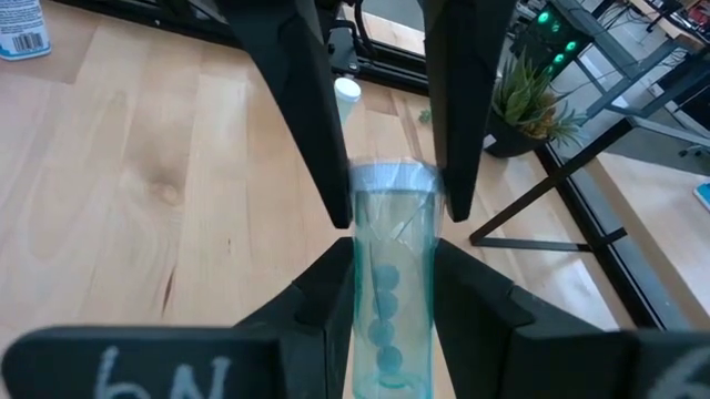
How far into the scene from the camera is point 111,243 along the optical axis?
23.7 cm

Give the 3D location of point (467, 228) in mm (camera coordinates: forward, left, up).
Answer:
(388, -123, -35)

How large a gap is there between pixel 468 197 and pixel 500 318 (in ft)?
0.114

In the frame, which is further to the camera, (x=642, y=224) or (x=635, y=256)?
(x=635, y=256)

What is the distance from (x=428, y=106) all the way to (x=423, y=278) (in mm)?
450

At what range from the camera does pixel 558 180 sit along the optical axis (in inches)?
11.57

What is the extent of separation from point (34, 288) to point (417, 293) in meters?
0.236

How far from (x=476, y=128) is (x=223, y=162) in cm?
27.0

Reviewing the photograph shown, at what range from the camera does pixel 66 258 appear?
0.222 metres

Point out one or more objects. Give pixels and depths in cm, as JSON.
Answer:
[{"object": "pale green bottle", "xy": [391, 278], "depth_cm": 8.7}]

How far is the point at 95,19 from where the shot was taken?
35.0 centimetres

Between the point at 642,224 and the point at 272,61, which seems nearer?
the point at 272,61

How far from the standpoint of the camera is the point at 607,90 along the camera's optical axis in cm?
291.8

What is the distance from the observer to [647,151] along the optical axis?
28.3 cm

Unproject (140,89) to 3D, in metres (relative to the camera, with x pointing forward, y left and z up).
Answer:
(0.322, 0.194, 0.097)

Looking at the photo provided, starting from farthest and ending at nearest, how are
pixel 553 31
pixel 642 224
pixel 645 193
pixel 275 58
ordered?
1. pixel 553 31
2. pixel 645 193
3. pixel 642 224
4. pixel 275 58

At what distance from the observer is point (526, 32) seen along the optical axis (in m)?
3.229

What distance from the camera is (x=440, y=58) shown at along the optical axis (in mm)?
85
